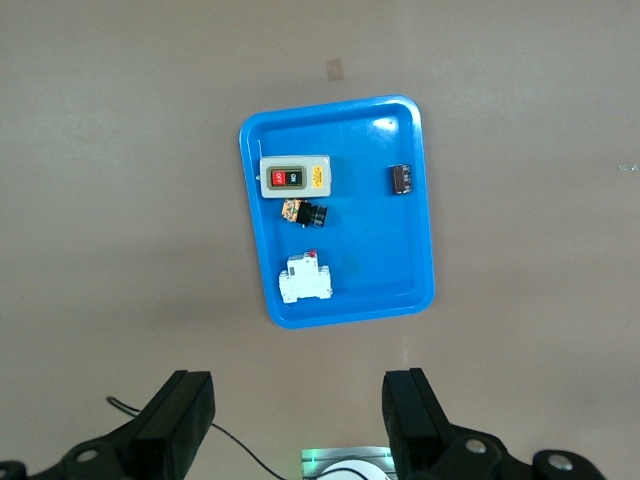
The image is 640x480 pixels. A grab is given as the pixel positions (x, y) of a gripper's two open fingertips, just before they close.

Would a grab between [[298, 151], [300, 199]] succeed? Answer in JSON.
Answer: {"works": true}

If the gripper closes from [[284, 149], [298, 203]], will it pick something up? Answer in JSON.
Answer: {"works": true}

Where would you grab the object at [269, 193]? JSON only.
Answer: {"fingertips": [[296, 149], [297, 201]]}

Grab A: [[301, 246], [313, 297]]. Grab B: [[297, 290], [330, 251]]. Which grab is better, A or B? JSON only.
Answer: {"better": "A", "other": "finger_hits_object"}

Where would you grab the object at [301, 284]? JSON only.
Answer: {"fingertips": [[277, 277], [333, 269]]}

